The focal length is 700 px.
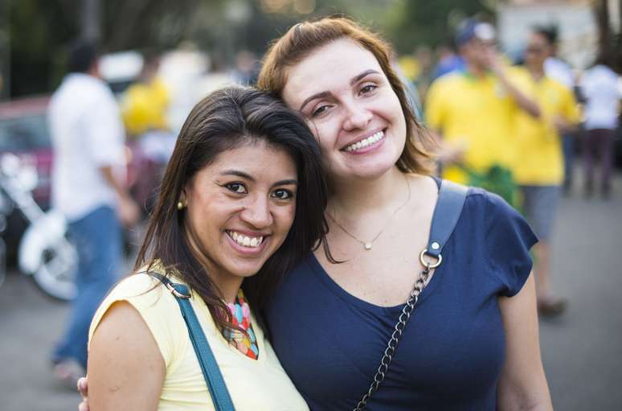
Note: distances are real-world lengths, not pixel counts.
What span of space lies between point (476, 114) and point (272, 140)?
3.87 meters

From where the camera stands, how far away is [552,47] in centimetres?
616

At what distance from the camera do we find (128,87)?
13133mm

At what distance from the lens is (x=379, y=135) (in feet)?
7.04

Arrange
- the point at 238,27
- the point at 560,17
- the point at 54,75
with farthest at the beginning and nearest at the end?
the point at 238,27
the point at 54,75
the point at 560,17

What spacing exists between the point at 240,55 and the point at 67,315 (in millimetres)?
11659

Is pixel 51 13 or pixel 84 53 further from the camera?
pixel 51 13

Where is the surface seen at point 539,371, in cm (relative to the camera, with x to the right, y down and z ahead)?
(71, 51, 216)

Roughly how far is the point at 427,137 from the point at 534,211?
3.61m

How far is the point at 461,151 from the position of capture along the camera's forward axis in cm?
539

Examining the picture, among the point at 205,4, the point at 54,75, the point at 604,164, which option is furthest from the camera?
the point at 205,4

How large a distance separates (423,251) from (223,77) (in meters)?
11.3

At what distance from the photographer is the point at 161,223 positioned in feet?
6.85

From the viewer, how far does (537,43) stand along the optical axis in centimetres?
612

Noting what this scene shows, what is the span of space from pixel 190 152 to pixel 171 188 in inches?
5.2

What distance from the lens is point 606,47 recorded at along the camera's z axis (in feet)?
9.39

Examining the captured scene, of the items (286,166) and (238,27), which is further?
(238,27)

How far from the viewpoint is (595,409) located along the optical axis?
4.24m

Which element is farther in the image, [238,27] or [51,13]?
[238,27]

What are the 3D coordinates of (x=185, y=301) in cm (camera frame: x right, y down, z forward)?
(-34, 26, 188)

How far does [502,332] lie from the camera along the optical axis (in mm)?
2072

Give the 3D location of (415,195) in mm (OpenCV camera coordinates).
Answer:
(344, -32, 2307)

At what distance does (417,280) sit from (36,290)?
6004 mm
